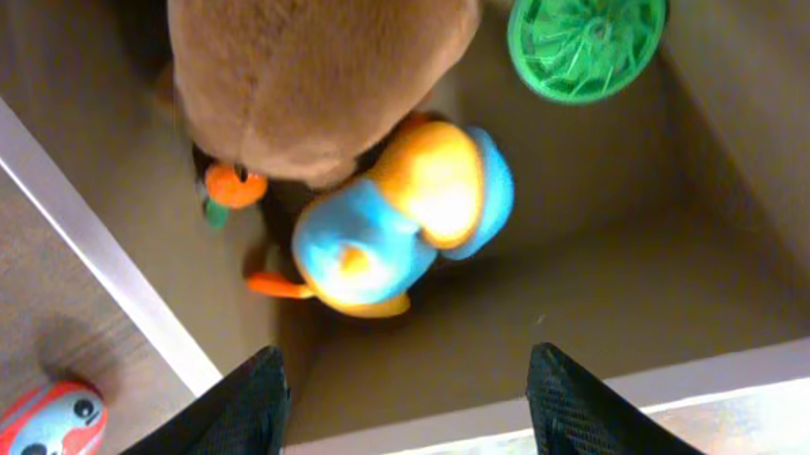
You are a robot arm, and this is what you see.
**Camera-to-green disc located at [589, 10] range in mm? Digits only.**
147

**For the TCP to reach the brown plush located at [316, 48], what translation is needed in the TCP frame in mm? Digits only. Positive means right and down and forward.**
[-26, -60, 59]

**Should the hand be moved left or right to match up with the green disc located at [589, 10]?**
right

**how much up/down does the arm need to go, in the end effector's frame, to face the green disc located at [589, 10] straight on
(Unit: mm) Digits only. Use signs: + is down.**
-69

